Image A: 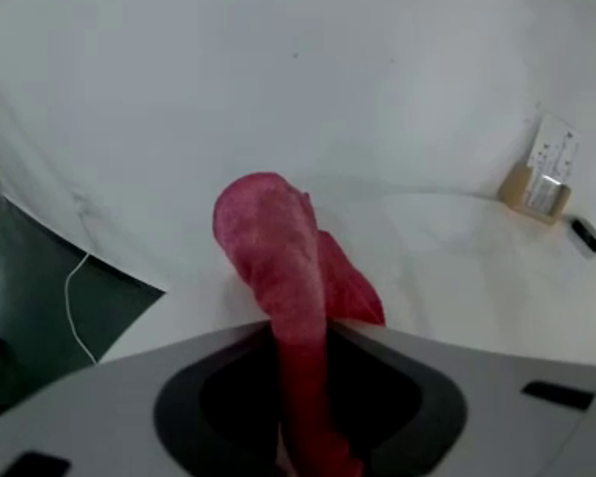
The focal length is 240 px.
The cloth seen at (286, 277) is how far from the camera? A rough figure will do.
approximately 9 centimetres

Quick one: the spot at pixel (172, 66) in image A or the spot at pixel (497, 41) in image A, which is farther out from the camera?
the spot at pixel (172, 66) in image A

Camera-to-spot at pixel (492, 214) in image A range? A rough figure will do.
approximately 25 centimetres

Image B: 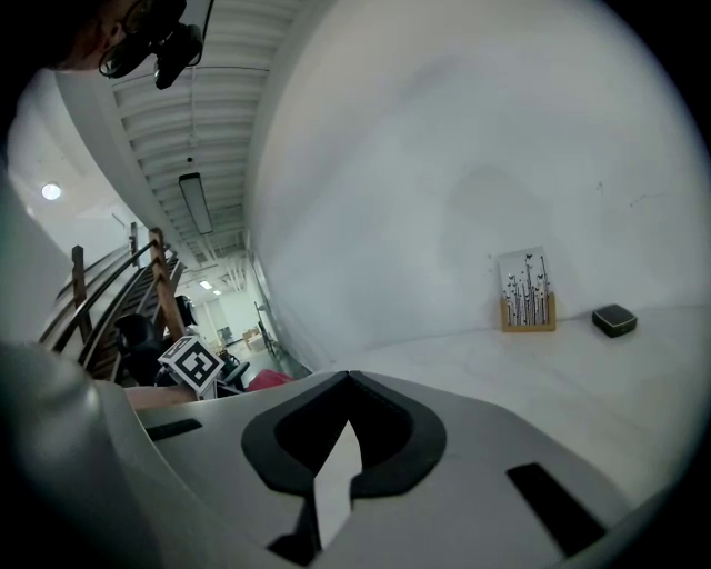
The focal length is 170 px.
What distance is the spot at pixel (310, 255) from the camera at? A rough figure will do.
approximately 82 centimetres

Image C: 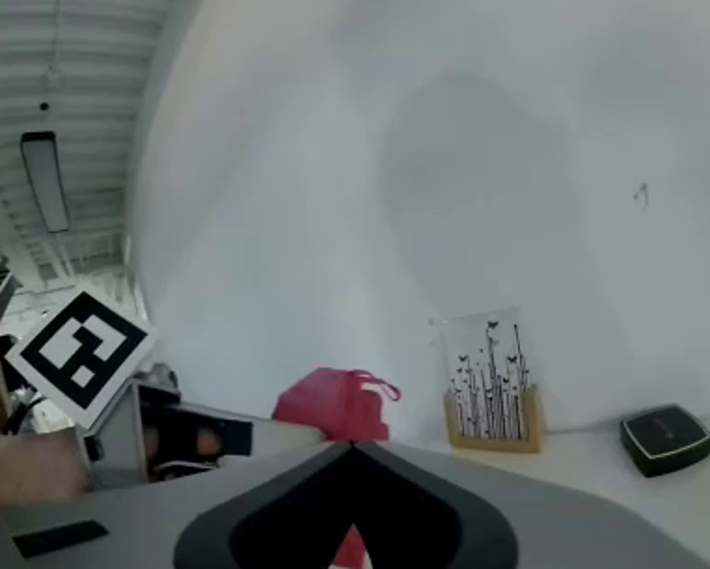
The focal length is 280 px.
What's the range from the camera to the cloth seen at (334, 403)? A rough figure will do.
approximately 20 centimetres

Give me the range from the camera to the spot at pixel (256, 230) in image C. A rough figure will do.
approximately 55 centimetres

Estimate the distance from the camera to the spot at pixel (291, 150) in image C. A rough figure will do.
approximately 44 centimetres

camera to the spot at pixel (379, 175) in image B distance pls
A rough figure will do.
approximately 39 centimetres

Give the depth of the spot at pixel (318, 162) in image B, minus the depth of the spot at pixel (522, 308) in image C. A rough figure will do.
30 centimetres

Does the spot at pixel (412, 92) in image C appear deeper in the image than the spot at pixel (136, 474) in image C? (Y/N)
Y

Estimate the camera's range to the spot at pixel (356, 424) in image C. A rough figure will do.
approximately 20 centimetres

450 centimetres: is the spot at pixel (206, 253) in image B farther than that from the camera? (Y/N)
N

